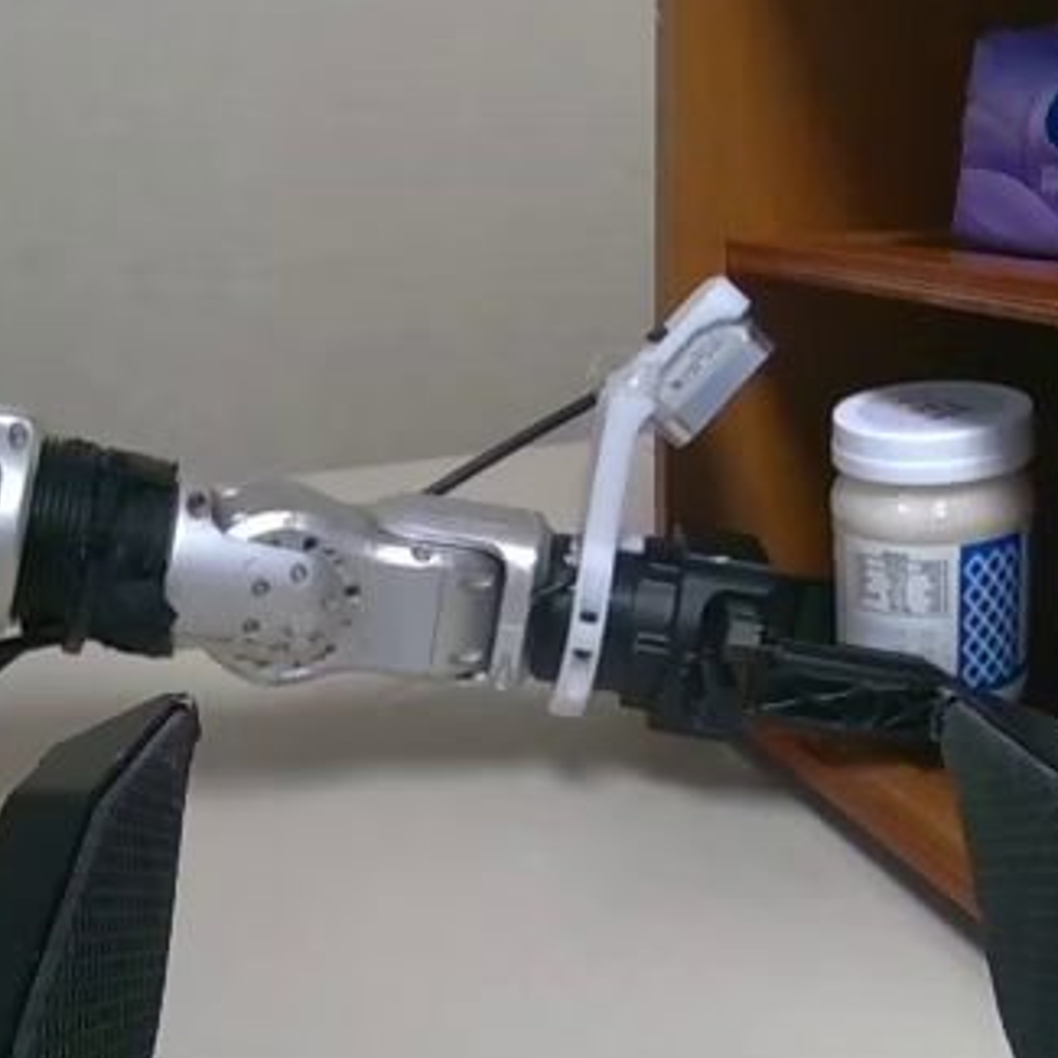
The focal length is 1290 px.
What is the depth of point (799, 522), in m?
0.412
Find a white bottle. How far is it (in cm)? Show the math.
Position in the image: (932, 486)
Edge pixels: (932, 382), (932, 662)
Apparent size = 662 - 382 = 280 px
Real size ≈ 7.6 cm
Distance from the camera = focal length * real size / apparent size = 1290 * 7.6 / 280 = 35.0 cm
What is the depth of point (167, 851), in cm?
10.1
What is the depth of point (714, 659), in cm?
36.6
